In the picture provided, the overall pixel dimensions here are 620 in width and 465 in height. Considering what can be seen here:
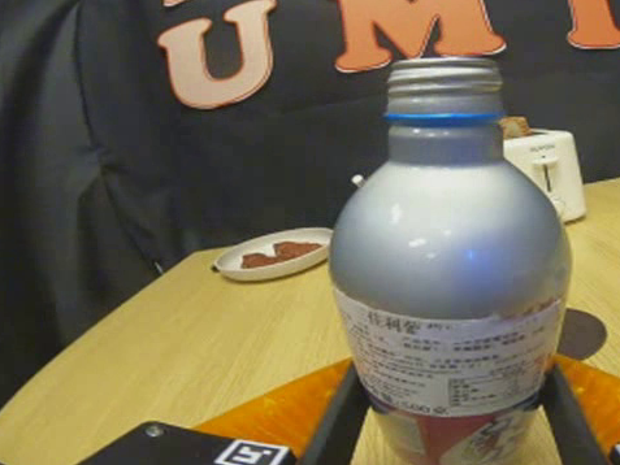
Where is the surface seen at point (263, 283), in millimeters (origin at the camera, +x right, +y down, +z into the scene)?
(-64, 77, 562)

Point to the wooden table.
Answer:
[183, 353]

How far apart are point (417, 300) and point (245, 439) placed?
0.200 feet

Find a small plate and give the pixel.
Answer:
(272,253)

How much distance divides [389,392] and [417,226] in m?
0.058

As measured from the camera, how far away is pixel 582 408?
8.6 centimetres

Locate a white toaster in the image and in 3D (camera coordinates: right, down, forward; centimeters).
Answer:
[549,173], at (30.5, -8.8, 48.2)

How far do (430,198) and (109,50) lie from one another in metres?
1.002

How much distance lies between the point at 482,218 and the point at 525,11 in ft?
2.537

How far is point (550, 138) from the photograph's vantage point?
1.555 feet

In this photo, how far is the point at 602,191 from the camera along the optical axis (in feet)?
1.881

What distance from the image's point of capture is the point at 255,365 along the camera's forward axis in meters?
0.361

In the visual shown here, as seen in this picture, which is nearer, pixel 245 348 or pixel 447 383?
pixel 447 383

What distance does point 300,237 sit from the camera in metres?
0.707

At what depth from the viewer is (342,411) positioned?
11.2 cm

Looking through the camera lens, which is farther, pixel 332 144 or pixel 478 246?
pixel 332 144

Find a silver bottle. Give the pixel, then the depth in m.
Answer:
(451, 250), 0.084 m

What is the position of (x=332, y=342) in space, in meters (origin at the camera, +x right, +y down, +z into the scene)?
(0.015, 0.110, 0.366)

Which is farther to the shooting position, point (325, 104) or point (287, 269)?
point (325, 104)

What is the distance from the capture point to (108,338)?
52.3 cm

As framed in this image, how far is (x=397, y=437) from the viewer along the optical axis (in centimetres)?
12.6
